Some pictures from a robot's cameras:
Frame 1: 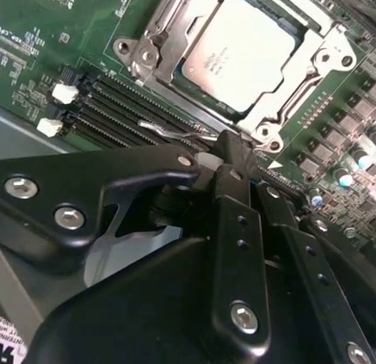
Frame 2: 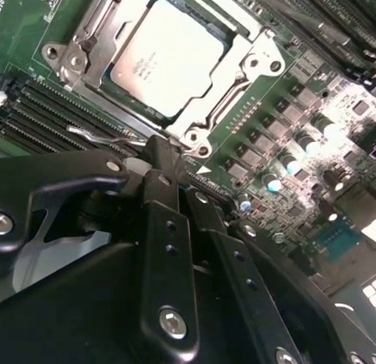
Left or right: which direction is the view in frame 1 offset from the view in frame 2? Left
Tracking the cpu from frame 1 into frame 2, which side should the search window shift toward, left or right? Left
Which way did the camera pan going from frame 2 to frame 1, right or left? Left
